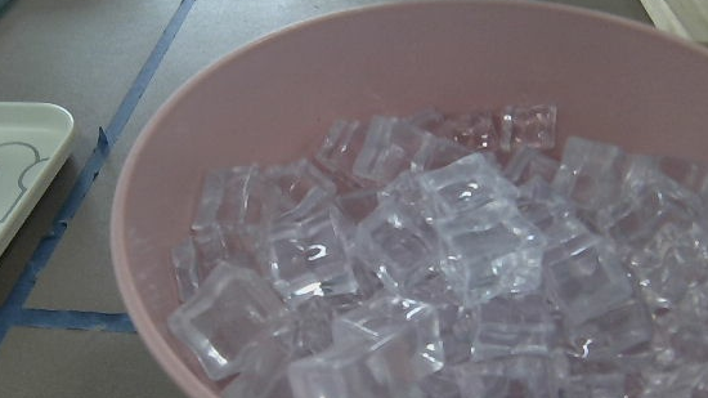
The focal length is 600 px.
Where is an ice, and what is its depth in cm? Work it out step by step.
Location: (234, 304)
Edge pixels: (195, 352), (263, 279)
Apparent size = √((263 − 195)² + (352 − 279)²) = 100 px
Actual size ≈ 2.9 cm
Depth = focal length × actual size ÷ apparent size = 600 × 2.9 ÷ 100 = 17.4 cm
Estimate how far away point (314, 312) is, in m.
0.176
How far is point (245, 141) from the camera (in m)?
0.225
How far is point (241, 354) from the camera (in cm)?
16.3
